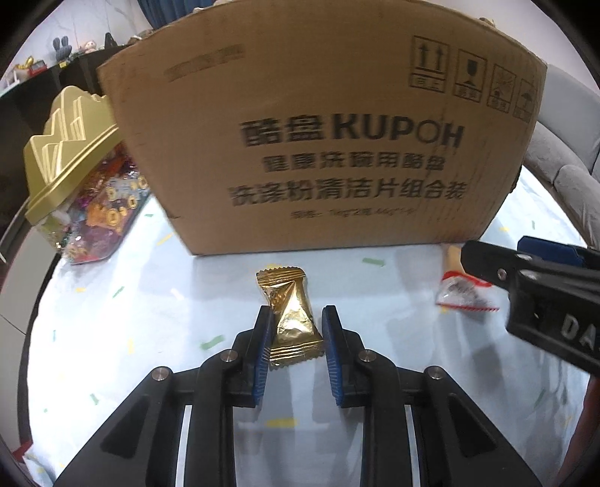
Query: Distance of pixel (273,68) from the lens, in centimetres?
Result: 6.5
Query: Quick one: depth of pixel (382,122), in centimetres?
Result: 8.2
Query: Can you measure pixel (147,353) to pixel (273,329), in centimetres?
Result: 9.2
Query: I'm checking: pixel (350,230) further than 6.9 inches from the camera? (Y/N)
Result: N
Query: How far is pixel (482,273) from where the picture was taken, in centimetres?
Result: 8.6
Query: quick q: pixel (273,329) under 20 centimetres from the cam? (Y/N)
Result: Y
